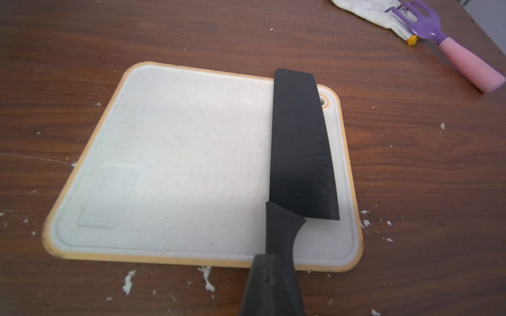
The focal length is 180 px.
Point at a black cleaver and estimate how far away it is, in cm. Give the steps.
Position in the image: (303, 194)
Opposite edges: (269, 193), (337, 203)
Size in the image = sqrt((337 - 269)**2 + (203 - 193)**2) = 69 px
Actual size ~ 6.9 cm
Distance from the camera = focal length * actual size / size in the image = 180 * 6.9 / 69 = 18.0 cm
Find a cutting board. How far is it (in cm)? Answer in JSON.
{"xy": [164, 195], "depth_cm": 16.3}
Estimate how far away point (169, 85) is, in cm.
21.8
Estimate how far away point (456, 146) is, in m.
0.236
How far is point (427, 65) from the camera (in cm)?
31.2
